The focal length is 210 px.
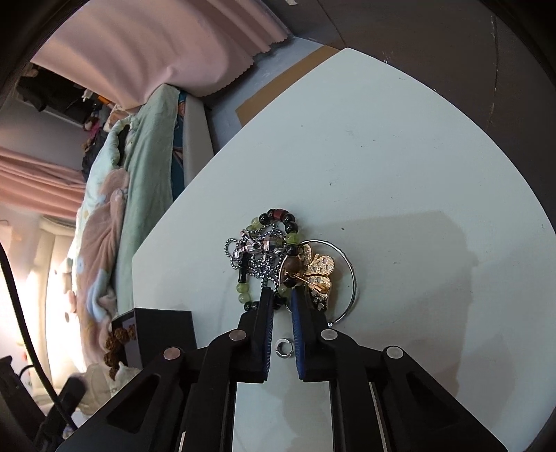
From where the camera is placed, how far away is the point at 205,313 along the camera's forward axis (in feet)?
0.56

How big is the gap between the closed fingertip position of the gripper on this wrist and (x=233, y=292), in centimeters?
4.7

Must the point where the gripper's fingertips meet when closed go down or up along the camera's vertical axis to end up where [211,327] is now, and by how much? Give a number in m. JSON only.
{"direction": "down", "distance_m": 0.038}

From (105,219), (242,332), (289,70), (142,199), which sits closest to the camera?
(242,332)

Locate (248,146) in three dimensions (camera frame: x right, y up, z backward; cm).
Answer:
(-3.1, 8.7, -18.7)

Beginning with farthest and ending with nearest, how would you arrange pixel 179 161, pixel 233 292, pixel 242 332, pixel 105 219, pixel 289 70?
pixel 289 70 → pixel 179 161 → pixel 105 219 → pixel 233 292 → pixel 242 332

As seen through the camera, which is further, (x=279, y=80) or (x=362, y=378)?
(x=279, y=80)

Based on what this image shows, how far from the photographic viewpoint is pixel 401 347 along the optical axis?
8.5cm

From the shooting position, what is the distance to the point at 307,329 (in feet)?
0.27

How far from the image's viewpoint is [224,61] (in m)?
0.93

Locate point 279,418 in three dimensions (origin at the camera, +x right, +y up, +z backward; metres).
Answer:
(-0.001, -0.123, -0.109)

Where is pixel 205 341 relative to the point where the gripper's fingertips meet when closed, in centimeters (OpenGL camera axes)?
(-6.8, -5.4, -3.6)

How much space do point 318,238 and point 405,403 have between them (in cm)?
10.0

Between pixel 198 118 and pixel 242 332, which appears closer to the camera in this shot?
pixel 242 332

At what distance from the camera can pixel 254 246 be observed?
5.53 inches

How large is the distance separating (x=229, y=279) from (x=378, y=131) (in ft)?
0.50

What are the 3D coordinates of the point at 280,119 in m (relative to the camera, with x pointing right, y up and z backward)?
(0.000, 0.106, -0.169)

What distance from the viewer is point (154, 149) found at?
0.55 m

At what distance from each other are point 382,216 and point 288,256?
57 mm

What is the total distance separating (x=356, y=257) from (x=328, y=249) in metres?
0.02

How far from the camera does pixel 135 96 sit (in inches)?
36.11

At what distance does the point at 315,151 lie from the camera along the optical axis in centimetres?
14.0

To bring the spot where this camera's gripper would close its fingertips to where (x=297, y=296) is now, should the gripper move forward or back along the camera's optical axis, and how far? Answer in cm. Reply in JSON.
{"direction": "back", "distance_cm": 2.6}

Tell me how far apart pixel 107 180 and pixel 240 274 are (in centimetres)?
68.1

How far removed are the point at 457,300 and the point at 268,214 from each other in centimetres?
12.5

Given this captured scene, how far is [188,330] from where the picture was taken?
0.17m

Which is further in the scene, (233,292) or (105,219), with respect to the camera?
(105,219)
